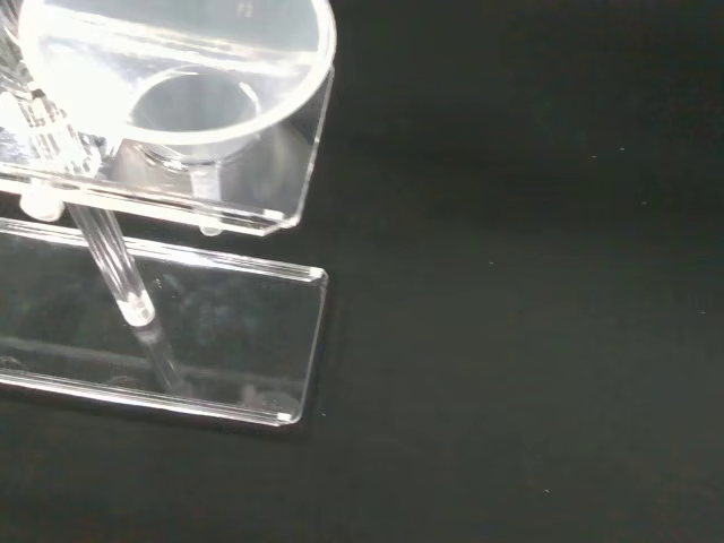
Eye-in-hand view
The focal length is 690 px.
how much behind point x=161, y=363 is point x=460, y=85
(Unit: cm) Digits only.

12.6

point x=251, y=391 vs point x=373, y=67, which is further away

point x=373, y=67

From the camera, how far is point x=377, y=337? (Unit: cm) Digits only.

39.9

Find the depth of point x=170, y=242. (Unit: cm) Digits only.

42.2

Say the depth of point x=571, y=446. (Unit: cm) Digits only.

37.4

